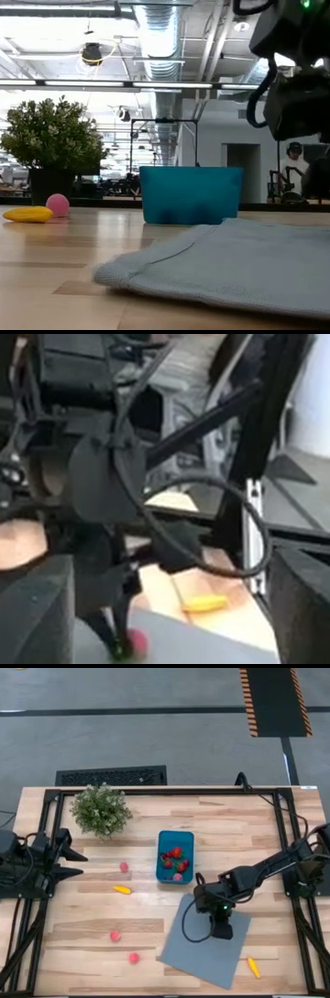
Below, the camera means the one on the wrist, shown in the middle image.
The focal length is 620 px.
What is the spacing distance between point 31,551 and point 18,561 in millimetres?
30

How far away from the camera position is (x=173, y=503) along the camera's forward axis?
96.3 centimetres

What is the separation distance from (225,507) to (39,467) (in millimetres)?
438

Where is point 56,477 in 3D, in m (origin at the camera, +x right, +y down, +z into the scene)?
(-0.081, -0.017, 0.456)

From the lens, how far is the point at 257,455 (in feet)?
2.787

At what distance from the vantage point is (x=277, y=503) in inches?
148.17

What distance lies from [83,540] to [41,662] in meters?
0.405

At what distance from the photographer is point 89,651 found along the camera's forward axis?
1.887ft

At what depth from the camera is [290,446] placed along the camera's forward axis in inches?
199.03

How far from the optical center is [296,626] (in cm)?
9.7

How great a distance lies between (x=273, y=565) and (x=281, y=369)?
0.732 meters

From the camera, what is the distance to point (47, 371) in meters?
0.473

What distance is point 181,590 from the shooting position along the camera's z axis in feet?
2.441

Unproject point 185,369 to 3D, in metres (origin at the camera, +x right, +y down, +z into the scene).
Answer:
(0.075, -0.529, 2.528)

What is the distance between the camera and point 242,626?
2.331ft

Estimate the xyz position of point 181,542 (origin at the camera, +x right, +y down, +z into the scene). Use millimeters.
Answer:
(12, 36, 530)
